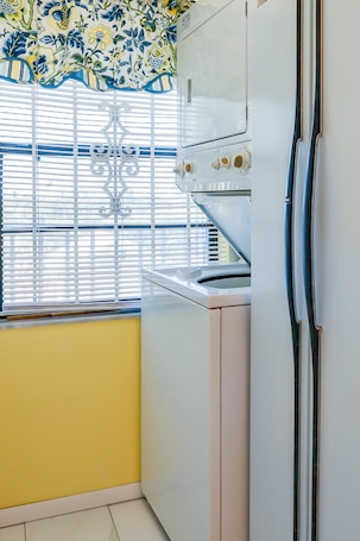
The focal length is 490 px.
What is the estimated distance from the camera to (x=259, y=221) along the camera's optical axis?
1.49 metres

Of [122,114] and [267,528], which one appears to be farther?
[122,114]

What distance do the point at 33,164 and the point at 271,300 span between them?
124 cm

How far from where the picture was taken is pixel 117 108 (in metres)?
2.22

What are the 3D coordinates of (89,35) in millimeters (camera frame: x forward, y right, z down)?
(2051, -375, -957)

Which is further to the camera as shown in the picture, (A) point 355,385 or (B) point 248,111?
(B) point 248,111

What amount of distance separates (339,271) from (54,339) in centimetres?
134

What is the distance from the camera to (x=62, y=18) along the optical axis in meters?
2.01

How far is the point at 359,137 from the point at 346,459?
72 cm

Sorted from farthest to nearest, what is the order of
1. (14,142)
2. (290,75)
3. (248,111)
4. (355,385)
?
(14,142) → (248,111) → (290,75) → (355,385)

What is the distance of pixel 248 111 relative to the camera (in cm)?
168

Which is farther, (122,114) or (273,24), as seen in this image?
(122,114)

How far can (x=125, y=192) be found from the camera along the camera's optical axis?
2242 millimetres

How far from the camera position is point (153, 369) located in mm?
2026

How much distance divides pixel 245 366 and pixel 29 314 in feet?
3.27

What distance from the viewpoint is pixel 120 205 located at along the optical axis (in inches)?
88.1

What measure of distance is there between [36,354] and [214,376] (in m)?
0.89

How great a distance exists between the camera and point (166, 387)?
74.2 inches

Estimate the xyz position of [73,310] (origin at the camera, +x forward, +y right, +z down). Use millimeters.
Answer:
(2140, -476, 183)

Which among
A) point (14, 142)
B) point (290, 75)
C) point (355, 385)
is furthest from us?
point (14, 142)

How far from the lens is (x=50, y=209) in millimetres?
2128

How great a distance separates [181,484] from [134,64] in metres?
1.70

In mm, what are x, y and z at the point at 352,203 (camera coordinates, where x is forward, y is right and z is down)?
(1115, 376, -143)
